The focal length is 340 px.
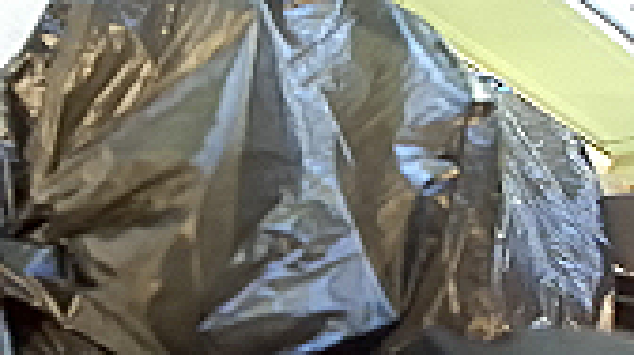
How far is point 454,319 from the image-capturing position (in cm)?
12.6

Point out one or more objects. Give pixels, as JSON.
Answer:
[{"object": "trash bag", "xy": [281, 190]}]

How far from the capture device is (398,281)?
0.127 meters

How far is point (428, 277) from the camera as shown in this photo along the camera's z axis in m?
0.129

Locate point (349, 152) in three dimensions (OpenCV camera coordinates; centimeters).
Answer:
(1.3, -1.0, 13.4)

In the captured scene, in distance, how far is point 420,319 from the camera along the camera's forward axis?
0.410 ft

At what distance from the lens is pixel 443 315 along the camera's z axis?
126 mm

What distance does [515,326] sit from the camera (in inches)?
5.23

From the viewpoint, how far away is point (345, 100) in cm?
13.9

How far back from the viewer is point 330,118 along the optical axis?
0.141 metres

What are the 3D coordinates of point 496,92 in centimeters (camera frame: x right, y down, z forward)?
(8.7, -4.1, 16.5)
